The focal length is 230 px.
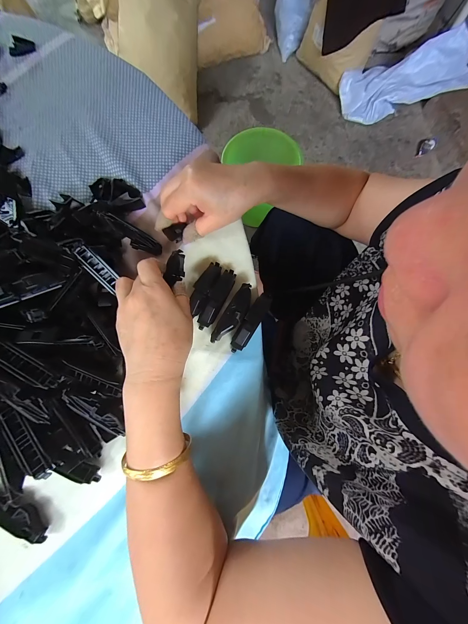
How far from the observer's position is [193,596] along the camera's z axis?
163mm

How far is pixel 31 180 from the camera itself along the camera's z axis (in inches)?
12.62

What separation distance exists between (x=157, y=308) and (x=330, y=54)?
5.935 ft

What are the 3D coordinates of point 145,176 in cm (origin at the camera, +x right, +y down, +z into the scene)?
(-12.4, -18.9, 32.0)

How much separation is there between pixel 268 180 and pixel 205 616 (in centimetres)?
37.7

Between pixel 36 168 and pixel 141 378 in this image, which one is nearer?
pixel 141 378

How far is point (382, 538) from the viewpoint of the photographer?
0.143 metres

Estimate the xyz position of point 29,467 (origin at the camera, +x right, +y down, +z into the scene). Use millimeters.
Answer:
(-187, 142, 209)

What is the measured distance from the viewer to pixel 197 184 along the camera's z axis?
0.761ft

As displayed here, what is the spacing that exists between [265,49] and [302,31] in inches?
10.30

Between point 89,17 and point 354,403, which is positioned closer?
point 354,403

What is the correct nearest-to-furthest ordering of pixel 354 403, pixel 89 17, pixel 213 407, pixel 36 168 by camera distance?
pixel 354 403 < pixel 213 407 < pixel 36 168 < pixel 89 17

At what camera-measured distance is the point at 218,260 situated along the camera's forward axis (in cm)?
29.9

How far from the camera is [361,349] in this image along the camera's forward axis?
0.869 feet

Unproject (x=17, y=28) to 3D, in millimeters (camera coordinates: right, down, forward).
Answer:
(-367, -481, 387)

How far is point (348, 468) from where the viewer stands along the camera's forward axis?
0.210 meters

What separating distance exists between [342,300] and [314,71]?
1.867 m

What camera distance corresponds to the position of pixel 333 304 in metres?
0.364

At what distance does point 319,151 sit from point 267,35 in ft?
2.886

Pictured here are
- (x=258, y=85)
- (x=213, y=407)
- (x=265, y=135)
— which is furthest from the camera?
(x=258, y=85)

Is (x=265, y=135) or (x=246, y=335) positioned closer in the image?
(x=246, y=335)

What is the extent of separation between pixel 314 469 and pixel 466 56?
2.361 m

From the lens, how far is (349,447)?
22.2 centimetres
